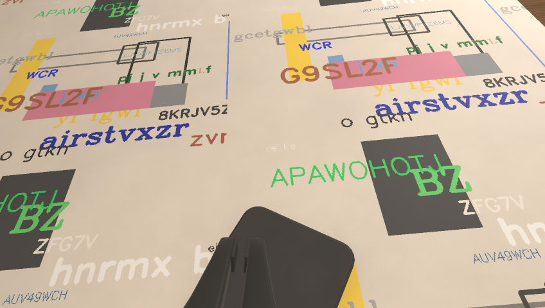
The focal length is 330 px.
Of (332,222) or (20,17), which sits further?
(20,17)

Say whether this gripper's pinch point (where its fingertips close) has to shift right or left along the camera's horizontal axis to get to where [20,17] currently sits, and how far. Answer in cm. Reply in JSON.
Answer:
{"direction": "left", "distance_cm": 29.7}

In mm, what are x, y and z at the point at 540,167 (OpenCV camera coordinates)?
(180, 9, 224)

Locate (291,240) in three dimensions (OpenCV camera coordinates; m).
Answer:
(0.011, 0.051, 0.197)

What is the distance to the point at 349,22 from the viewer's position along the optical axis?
0.35 m

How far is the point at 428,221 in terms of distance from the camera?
206mm

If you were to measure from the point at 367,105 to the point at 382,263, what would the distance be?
0.428 feet

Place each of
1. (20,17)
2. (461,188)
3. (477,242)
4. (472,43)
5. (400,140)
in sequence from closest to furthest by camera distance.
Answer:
(477,242) < (461,188) < (400,140) < (472,43) < (20,17)

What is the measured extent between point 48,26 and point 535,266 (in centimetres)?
50.4

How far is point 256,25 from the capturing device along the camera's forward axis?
1.171 ft

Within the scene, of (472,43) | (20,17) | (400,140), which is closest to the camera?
(400,140)

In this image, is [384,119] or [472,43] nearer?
[384,119]

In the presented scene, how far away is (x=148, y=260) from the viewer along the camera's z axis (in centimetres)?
20.5

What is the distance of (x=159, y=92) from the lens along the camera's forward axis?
0.991ft

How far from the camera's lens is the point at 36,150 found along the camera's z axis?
269 mm

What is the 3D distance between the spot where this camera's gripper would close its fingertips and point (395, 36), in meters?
0.28

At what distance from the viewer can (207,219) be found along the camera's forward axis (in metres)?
0.22

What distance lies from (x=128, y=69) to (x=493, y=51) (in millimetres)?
342

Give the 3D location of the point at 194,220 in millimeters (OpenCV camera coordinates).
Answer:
(-51, 44, 219)

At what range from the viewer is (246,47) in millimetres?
334

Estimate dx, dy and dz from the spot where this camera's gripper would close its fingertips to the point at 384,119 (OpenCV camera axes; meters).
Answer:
(0.100, -0.065, 0.119)

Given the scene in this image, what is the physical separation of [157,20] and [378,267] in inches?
13.58

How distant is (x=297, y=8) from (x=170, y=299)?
0.32 metres

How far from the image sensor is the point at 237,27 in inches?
14.07

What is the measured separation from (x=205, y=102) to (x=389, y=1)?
236 millimetres
